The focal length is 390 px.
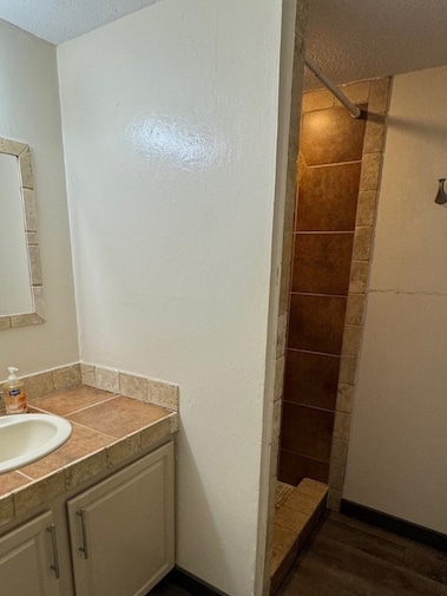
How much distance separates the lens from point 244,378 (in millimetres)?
1380

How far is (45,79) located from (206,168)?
86 cm

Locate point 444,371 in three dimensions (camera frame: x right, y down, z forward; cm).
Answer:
(106, 37, 190)

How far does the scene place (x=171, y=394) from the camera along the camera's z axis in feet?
5.13

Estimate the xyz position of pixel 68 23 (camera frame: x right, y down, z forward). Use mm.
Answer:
(-571, -972, 1616)

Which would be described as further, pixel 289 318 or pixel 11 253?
pixel 289 318

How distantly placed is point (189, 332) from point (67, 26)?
122 centimetres

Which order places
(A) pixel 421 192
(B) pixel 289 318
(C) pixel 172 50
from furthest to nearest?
(B) pixel 289 318 > (A) pixel 421 192 > (C) pixel 172 50

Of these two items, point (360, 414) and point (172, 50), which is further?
point (360, 414)

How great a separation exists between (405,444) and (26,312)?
6.39 ft

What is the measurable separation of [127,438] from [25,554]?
460 millimetres

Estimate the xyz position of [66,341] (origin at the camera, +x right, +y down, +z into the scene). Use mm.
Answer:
(-738, 222, 1806)

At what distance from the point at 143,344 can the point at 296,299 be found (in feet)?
3.54

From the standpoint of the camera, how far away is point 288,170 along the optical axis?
4.37ft

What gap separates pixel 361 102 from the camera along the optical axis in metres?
2.11

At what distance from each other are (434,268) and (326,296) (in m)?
0.55

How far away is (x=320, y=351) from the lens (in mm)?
2296

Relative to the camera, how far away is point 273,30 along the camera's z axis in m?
1.28

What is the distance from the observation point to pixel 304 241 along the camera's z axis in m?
2.35

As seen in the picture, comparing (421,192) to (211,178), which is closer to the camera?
(211,178)

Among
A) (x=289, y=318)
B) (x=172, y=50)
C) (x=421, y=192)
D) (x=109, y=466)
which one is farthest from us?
(x=289, y=318)

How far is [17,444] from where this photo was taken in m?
1.37

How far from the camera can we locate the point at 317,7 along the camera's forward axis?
5.08ft
